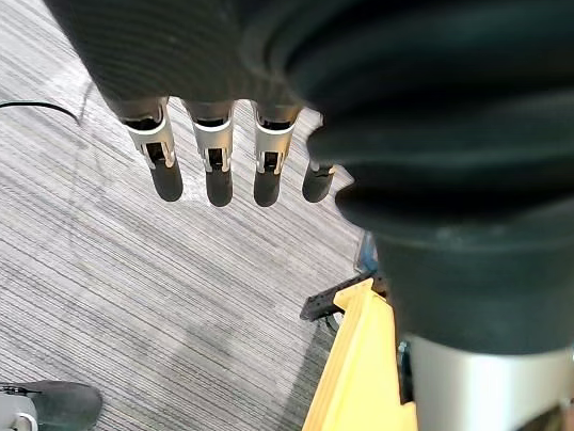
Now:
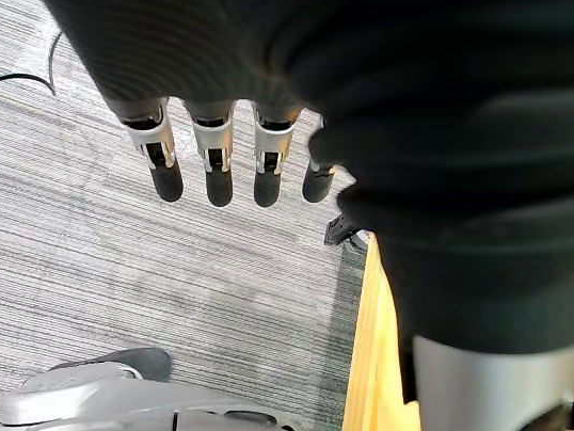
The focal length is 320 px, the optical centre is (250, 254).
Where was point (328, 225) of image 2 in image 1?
[306, 299]
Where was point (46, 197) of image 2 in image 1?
[33, 204]
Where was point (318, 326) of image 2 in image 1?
[272, 404]
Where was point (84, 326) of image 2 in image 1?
[22, 344]
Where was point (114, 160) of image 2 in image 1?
[114, 186]
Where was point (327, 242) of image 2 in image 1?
[302, 316]
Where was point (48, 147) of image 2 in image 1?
[53, 158]
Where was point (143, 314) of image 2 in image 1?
[90, 346]
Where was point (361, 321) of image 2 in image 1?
[314, 411]
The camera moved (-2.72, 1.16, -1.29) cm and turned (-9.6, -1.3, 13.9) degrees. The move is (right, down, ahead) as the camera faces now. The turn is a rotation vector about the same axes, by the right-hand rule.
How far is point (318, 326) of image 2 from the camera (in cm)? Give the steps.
Match in image 1: (272, 404)
Lens distortion: small
With the camera's turn undone = (272, 404) rotated by (9.6, 1.3, -13.9) degrees = (305, 334)
Disparity in x = 305 - 318 = -13 px
Pixels from centre = 305 - 250 = 55 px
Depth = (focal length * move right - pixels from centre * move ahead) / disparity = (320 * (-2.72) - 55 * (-1.29)) / (-13) = (-870.4 - (-70.95)) / (-13) = -799.45 / (-13) = 61.5 cm
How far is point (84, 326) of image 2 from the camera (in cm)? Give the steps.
Match in image 1: (22, 344)
Lens distortion: small
With the camera's turn undone = (22, 344) rotated by (9.6, 1.3, -13.9) degrees = (63, 335)
Disparity in x = 63 - 84 = -21 px
Pixels from centre = 63 - 250 = -187 px
Depth = (focal length * move right - pixels from centre * move ahead) / disparity = (320 * (-2.72) - (-187) * (-1.29)) / (-21) = (-870.4 - 241.23) / (-21) = -1111.63 / (-21) = 52.9 cm
